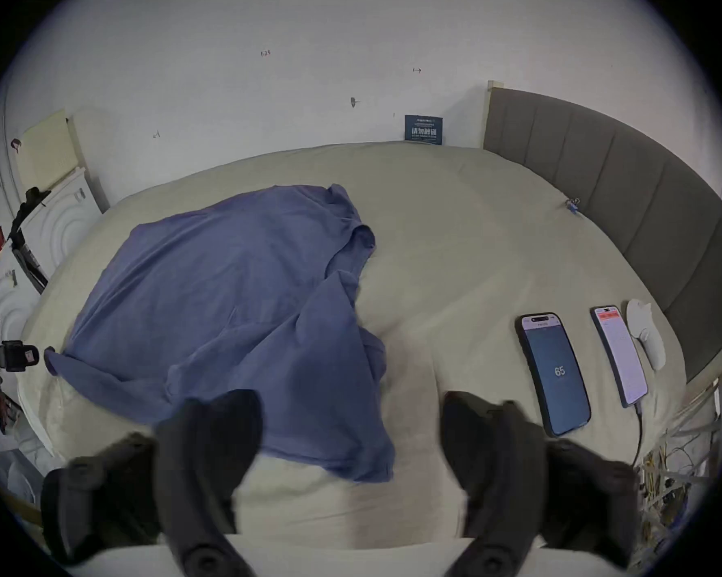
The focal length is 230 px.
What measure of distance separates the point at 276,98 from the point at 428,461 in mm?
1153

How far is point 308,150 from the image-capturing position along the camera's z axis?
2.548 feet

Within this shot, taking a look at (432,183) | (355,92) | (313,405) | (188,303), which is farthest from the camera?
(355,92)

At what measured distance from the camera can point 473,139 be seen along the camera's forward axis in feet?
2.87

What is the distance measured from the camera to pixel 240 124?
0.75 metres

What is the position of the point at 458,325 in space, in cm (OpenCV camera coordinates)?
(10.8, 4.0, 24.0)

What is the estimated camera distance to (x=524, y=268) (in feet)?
0.94

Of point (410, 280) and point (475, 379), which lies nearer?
point (475, 379)

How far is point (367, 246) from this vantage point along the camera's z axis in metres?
0.32

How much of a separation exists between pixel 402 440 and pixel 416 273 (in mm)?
196

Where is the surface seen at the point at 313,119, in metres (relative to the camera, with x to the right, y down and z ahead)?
(-0.197, -0.714, 0.792)

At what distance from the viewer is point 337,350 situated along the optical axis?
0.20 meters

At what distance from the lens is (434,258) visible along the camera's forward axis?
0.31m

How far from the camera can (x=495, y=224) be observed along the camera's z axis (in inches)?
14.21

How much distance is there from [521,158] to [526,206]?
0.37m

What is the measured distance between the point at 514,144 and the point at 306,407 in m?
0.95

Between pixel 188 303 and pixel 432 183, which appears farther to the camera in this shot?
pixel 432 183

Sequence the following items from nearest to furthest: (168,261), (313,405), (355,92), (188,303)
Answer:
(313,405), (188,303), (168,261), (355,92)

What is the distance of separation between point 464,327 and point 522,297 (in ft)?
0.34

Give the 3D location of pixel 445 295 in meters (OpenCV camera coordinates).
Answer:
(0.102, 0.008, 0.266)

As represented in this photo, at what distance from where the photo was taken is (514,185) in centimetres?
46.9

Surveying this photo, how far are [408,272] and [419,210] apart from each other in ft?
0.55
